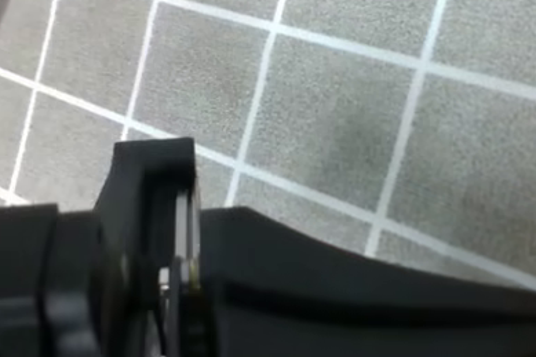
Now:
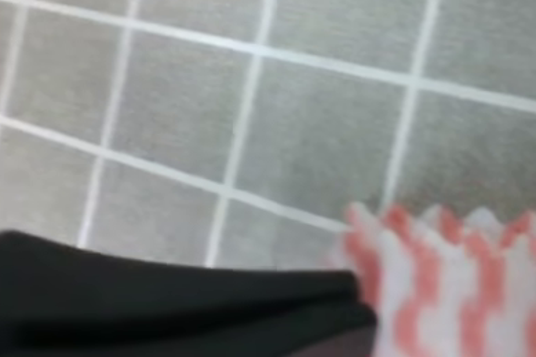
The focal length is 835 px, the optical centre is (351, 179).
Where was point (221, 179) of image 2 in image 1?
[417, 53]
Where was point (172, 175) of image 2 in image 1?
[358, 50]
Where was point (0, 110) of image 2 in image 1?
out of view
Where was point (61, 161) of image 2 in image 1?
[226, 40]
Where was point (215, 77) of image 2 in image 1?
out of view
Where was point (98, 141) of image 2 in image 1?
[270, 15]
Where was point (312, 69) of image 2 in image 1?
out of view
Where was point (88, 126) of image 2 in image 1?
out of view
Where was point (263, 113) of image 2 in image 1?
out of view
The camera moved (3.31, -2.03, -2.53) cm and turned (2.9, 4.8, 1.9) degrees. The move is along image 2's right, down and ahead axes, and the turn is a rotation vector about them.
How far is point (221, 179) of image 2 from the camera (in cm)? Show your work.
Match in image 1: (417, 53)
Lens distortion: small
Without the rotation = (417, 53) rotated by (-2.9, -4.8, -1.9) degrees = (343, 95)
Parallax in x = 343 - 221 = 122 px
Pixels from centre = 343 - 351 = -8 px
Depth = (focal length * move right - pixels from centre * move ahead) / parallax = (835 * 3.31 - (-8) * (-2.53)) / 122 = (2763.85 - 20.24) / 122 = 2743.61 / 122 = 22.5 cm
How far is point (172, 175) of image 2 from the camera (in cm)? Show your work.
Match in image 1: (358, 50)
Lens distortion: small
Without the rotation = (358, 50) rotated by (-2.9, -4.8, -1.9) degrees = (285, 94)
Parallax in x = 285 - 172 = 113 px
Pixels from centre = 285 - 351 = -66 px
Depth = (focal length * move right - pixels from centre * move ahead) / parallax = (835 * 3.31 - (-66) * (-2.53)) / 113 = (2763.85 - 166.98) / 113 = 2596.87 / 113 = 23.0 cm
